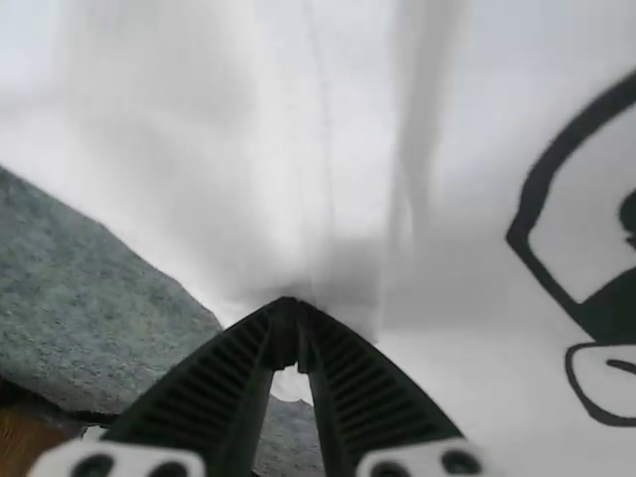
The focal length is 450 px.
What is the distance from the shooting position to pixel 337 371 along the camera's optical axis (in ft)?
0.331

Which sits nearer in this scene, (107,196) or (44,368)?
(107,196)

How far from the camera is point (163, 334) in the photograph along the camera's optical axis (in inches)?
6.30

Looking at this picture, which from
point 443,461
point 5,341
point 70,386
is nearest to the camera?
point 443,461

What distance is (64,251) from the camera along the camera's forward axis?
13.5cm

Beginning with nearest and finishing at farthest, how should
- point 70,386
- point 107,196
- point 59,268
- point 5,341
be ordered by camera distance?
1. point 107,196
2. point 59,268
3. point 5,341
4. point 70,386

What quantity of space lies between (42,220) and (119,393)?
0.110m

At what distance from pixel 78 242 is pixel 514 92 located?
0.120 metres

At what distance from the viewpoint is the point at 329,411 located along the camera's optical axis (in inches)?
3.57

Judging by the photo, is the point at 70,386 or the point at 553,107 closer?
the point at 553,107

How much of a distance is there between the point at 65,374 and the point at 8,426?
3.40 inches

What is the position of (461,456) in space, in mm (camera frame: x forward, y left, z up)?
(76, -23, -37)

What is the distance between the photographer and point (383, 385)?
9.6 cm

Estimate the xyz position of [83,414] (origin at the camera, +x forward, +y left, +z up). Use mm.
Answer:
(232, 126, -91)

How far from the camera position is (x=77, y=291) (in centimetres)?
14.9

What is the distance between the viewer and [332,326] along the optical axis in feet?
0.380

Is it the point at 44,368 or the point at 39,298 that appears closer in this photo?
the point at 39,298

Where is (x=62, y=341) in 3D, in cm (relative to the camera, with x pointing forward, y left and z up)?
(17.7, 10.5, -4.0)

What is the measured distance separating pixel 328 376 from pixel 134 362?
4.43 inches

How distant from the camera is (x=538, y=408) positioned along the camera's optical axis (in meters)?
0.156

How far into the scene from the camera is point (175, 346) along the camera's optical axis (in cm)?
16.5

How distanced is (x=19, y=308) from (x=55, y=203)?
6.9cm
